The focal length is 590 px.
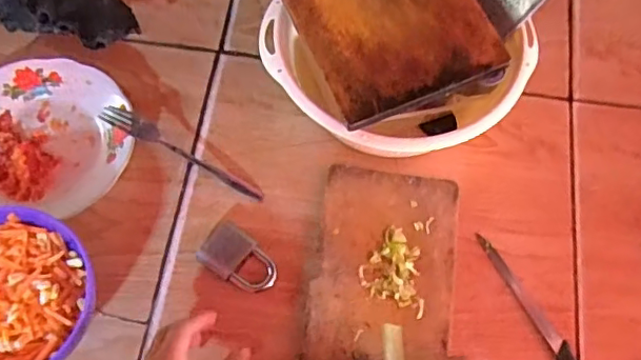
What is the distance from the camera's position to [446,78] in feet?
1.745

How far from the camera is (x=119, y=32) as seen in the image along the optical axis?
603 millimetres

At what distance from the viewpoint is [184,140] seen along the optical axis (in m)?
0.630

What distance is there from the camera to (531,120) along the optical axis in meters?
0.650

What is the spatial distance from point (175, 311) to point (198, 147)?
0.565 ft

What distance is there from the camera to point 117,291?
559mm

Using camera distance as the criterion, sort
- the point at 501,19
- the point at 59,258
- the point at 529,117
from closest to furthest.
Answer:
the point at 59,258
the point at 501,19
the point at 529,117

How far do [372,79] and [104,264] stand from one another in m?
0.307

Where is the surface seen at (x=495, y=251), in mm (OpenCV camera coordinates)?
(176, 72, 578)

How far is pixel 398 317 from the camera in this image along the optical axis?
0.537 m

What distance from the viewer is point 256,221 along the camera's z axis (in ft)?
1.930

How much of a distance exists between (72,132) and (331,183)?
0.903 feet

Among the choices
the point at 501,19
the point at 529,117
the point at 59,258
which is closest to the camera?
the point at 59,258

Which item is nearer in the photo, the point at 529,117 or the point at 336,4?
the point at 336,4

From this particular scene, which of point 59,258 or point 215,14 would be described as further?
point 215,14

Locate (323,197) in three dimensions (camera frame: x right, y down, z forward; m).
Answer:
(0.005, 0.018, 0.594)

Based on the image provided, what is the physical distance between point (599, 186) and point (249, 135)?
0.374 m

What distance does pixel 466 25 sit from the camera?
0.550 metres

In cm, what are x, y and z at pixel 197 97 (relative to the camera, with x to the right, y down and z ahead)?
(-13.4, -9.0, 65.7)

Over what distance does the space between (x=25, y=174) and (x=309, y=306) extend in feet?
1.018

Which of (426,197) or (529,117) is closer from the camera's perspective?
(426,197)

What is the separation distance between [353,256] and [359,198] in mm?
60

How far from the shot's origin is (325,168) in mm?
609
